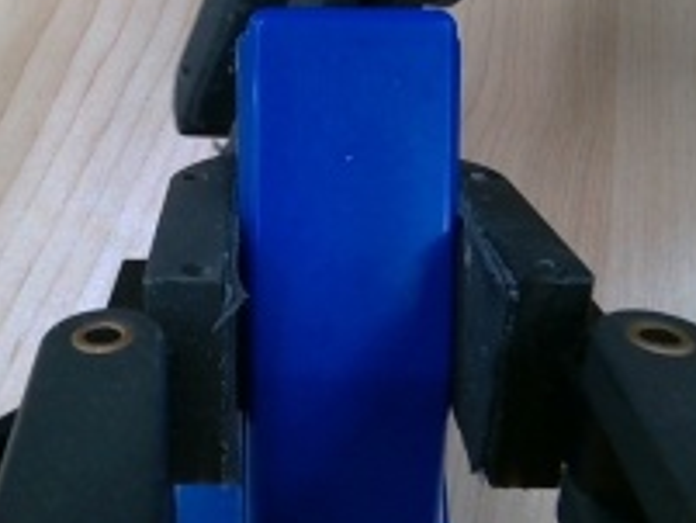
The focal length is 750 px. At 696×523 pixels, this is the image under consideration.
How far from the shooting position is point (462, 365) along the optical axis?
0.256 ft

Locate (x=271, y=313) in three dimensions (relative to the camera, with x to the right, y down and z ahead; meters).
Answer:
(-0.008, 0.005, 0.074)

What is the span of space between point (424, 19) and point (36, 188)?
13.5cm

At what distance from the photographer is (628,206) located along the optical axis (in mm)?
194

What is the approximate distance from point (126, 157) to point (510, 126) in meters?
0.10

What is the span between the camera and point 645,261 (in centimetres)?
18.8

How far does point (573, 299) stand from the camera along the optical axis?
0.07 meters

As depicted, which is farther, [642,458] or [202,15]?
[202,15]

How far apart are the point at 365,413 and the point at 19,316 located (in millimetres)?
117

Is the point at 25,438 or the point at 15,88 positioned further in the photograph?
the point at 15,88

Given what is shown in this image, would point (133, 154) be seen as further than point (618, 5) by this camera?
No

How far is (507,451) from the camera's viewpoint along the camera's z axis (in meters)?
0.08

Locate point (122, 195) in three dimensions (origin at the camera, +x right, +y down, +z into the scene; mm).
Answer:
(-56, -16, 181)

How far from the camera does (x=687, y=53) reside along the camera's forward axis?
0.711 ft

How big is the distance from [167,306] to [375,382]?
2.2 centimetres

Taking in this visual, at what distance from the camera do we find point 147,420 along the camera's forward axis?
0.06 m

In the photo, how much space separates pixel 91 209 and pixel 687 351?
5.63 inches

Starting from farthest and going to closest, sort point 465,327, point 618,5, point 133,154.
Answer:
point 618,5 > point 133,154 > point 465,327

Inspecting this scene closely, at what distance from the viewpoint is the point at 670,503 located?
2.31 inches

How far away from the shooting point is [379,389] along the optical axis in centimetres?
7.6

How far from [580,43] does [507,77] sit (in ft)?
0.08

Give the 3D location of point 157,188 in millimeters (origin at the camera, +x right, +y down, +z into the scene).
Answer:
(-48, -18, 183)

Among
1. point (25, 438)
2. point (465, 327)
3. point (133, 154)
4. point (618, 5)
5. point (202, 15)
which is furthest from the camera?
point (618, 5)
